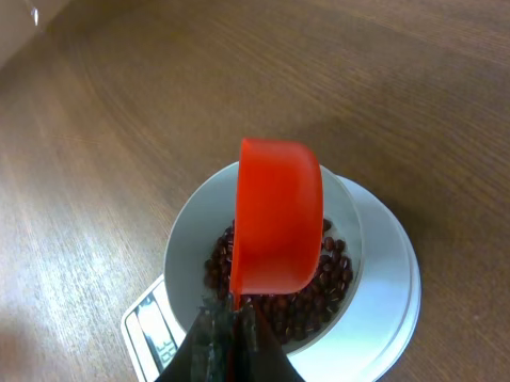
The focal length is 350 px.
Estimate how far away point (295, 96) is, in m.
0.348
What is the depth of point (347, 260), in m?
0.208
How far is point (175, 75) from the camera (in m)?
0.458
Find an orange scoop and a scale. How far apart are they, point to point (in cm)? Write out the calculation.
Orange scoop: at (277, 222), depth ~ 9.8 cm
Scale: at (353, 354), depth ~ 19.0 cm
Difference across the image ~ 9.8 cm
Depth difference = 19.0 - 9.8 = 9.2 cm
Straight-line distance = sqrt(difference across the image**2 + depth difference**2) = sqrt(9.8**2 + 9.2**2) = 13.4 cm
